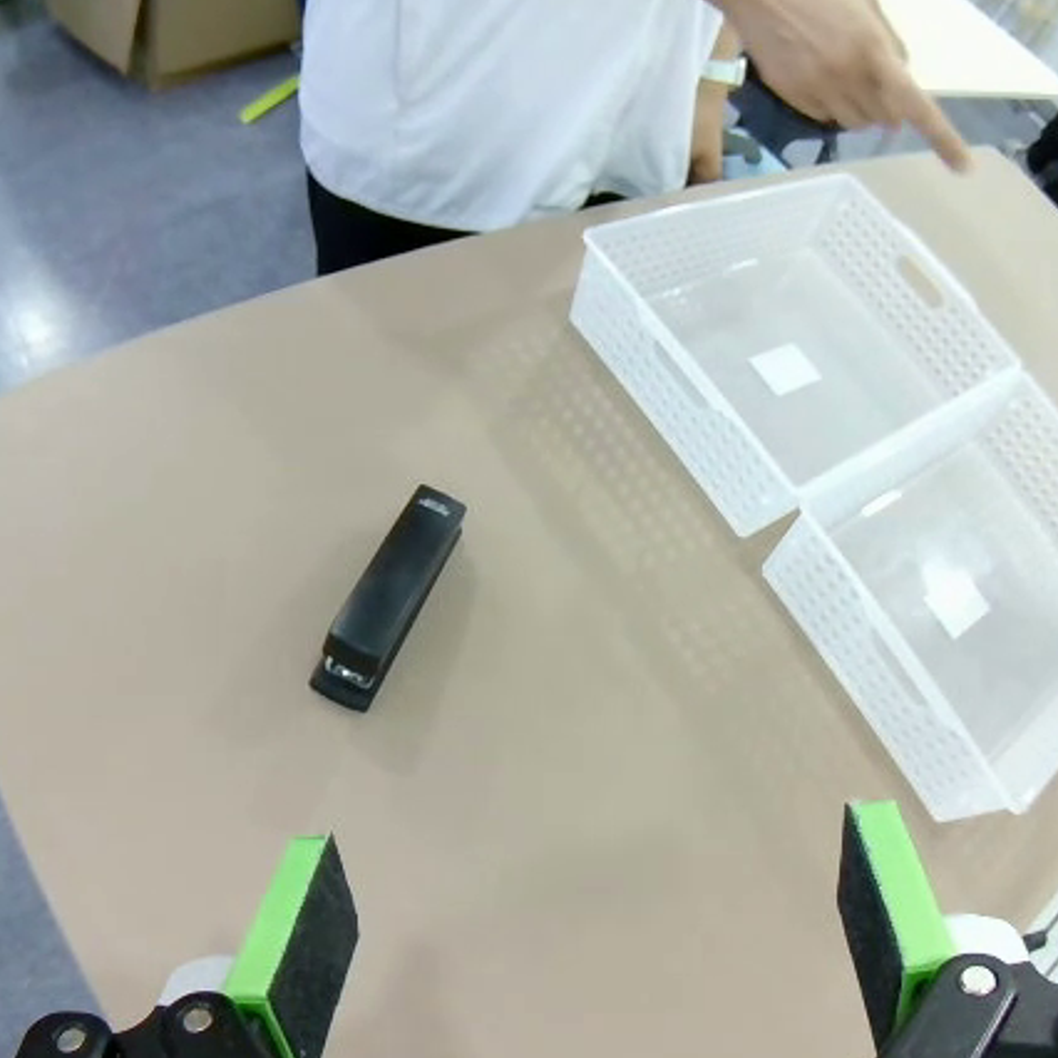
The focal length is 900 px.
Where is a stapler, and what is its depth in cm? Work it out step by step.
Position in the image: (393, 594)
Edges: (333, 698), (443, 492)
Apparent size = √((443 - 333)² + (698 - 492)²) = 234 px
Physical size ≈ 11.9 cm
Depth = focal length × physical size / apparent size = 900 × 11.9 / 234 = 45.8 cm
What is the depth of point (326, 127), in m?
0.690
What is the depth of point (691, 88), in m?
0.690
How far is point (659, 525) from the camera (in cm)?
53.8
